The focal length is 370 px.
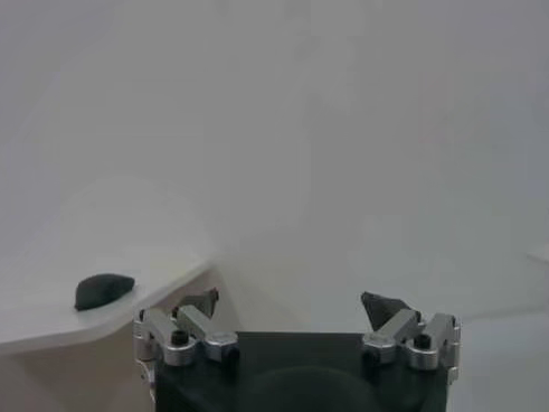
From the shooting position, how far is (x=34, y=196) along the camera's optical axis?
0.790 m

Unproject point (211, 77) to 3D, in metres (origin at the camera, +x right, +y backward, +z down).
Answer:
(-0.117, -0.688, -0.239)

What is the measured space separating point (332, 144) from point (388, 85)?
139 millimetres

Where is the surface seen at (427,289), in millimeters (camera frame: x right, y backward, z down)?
(280, -668, 152)

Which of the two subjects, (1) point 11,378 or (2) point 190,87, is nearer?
(2) point 190,87

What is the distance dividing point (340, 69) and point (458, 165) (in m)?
0.265

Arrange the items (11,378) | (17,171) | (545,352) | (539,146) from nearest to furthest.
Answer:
1. (545,352)
2. (539,146)
3. (17,171)
4. (11,378)

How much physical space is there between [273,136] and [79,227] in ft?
1.510

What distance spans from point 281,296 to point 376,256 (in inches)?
7.83

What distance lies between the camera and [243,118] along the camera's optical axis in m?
0.690

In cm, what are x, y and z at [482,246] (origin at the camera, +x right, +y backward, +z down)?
(36.7, -64.3, 7.2)

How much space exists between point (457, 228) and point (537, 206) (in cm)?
13.3

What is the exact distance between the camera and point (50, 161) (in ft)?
2.531

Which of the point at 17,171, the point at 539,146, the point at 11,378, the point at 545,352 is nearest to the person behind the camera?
the point at 545,352

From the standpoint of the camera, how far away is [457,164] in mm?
634

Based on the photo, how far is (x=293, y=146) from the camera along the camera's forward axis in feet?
2.232

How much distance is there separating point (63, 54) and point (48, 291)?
50.2 cm

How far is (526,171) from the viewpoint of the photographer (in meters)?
0.617

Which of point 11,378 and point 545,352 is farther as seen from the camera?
point 11,378

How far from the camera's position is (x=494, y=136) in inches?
24.36

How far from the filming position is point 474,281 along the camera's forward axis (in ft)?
2.136

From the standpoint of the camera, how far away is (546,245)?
0.365m

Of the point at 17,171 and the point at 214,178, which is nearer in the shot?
the point at 214,178
